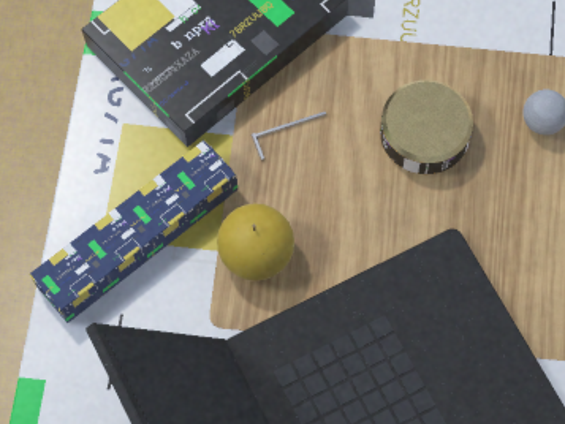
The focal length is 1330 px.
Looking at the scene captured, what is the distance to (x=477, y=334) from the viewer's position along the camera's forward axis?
117.2cm

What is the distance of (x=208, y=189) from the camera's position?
47.20 inches

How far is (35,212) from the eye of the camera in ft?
7.050

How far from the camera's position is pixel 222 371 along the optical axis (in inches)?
44.32

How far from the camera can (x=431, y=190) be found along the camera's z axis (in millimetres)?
1236

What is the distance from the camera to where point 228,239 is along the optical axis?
3.812ft

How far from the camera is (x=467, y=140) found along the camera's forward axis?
121.9 cm

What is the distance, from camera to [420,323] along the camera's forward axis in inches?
46.31
